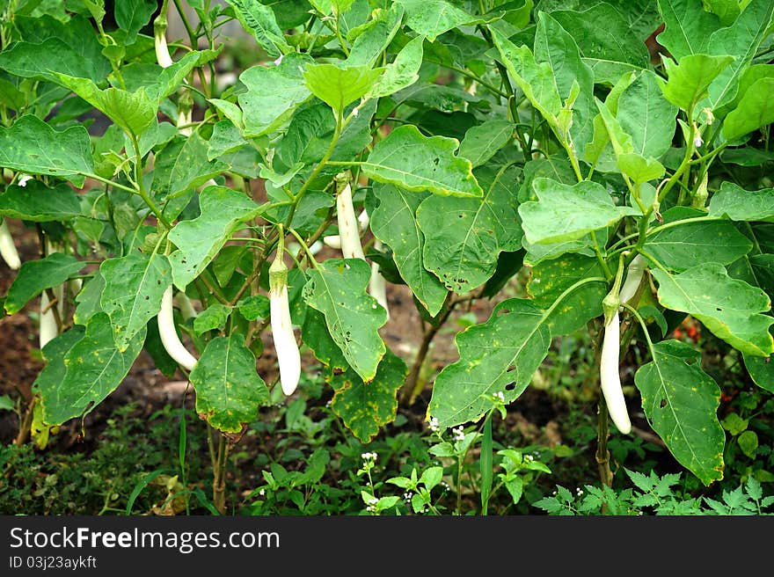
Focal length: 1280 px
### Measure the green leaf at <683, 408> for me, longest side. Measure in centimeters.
Roughly 18.0 cm at its longest.

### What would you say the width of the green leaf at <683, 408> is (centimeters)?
Roughly 9.2 cm.

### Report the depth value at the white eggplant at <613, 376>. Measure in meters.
Depth: 1.539 m.

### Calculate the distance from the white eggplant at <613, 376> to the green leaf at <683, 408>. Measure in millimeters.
I'd say 107 mm.

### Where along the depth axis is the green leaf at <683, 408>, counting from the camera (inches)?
61.9 in from the camera.

